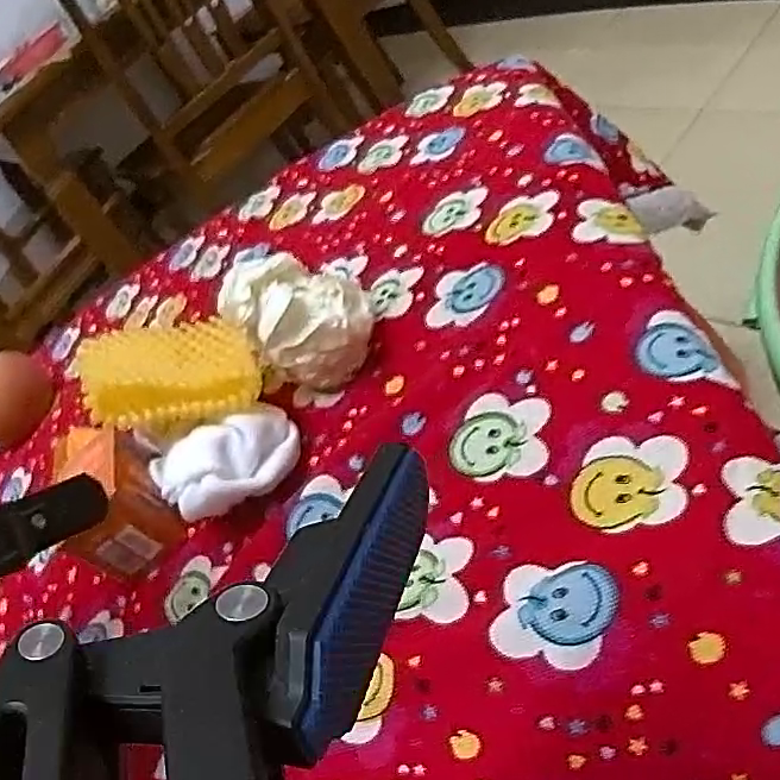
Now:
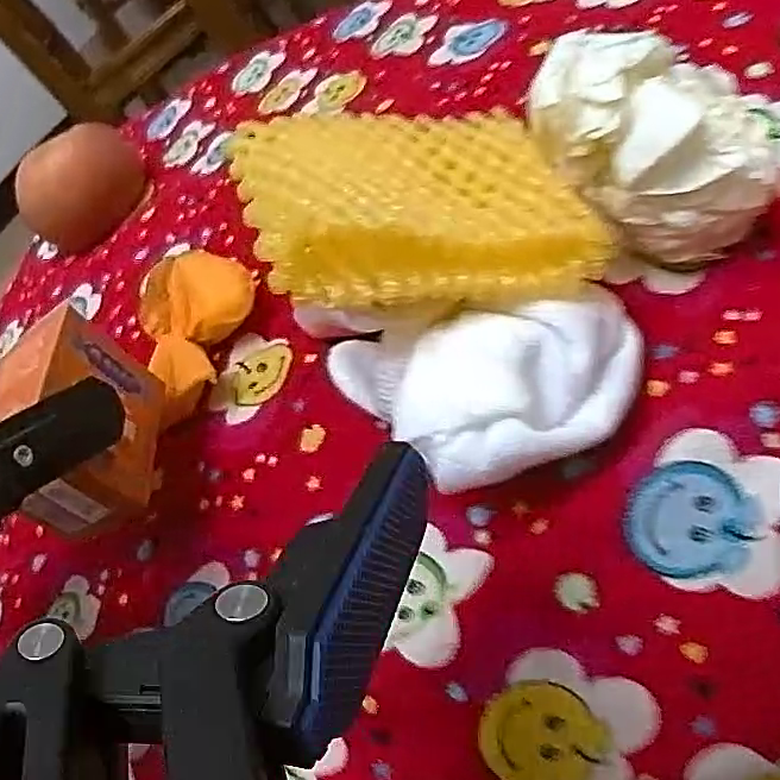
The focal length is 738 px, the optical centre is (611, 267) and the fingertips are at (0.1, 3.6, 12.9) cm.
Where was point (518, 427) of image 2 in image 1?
[215, 478]
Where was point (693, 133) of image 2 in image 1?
[290, 309]
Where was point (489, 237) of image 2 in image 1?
[194, 382]
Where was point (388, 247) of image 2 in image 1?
[144, 395]
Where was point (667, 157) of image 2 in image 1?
[280, 326]
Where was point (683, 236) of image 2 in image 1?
[312, 369]
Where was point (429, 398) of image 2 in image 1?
[175, 470]
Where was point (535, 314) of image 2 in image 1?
[228, 422]
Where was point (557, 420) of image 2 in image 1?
[241, 475]
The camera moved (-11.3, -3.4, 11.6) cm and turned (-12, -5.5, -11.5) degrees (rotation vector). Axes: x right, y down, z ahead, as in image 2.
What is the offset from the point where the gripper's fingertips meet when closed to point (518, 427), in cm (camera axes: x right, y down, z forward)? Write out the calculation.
Match in image 1: (215, 478)
Lens distortion: too large to triangulate
Depth ≈ 14.3 cm
Right of the camera = (x − centre x) × depth / focal length = (518 − 611) × 14.3 / 738 = -1.8 cm
Down from the camera = (y − centre y) × depth / focal length = (427 − 267) × 14.3 / 738 = 3.1 cm
From the fingertips = (right, down, depth) − fingertips = (-1.8, 3.1, 14.3) − (0.1, 3.6, 12.9) = (-1.9, -0.5, 1.4) cm
If I closed now, would that point be between the fingertips? maybe
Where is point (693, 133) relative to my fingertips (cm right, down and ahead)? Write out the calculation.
Match in image 1: (290, 309)
Lens distortion: too large to triangulate
Depth ≈ 15.9 cm
Right of the camera = (x − centre x) × depth / focal length = (693 − 611) × 15.9 / 738 = 1.8 cm
Down from the camera = (y − centre y) × depth / focal length = (133 − 267) × 15.9 / 738 = -2.9 cm
From the fingertips = (right, down, depth) − fingertips = (1.8, -2.9, 15.9) − (0.1, 3.6, 12.9) = (1.7, -6.5, 3.0) cm
If I closed now, would that point be between the fingertips? no
